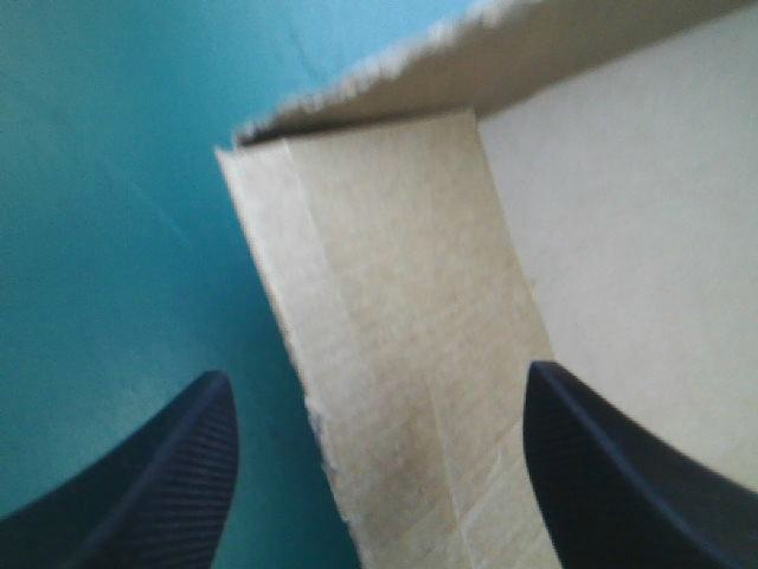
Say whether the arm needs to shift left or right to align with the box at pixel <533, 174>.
Right.
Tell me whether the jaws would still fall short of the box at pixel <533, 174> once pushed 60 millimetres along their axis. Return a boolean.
True
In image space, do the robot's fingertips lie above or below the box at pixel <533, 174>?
Below.
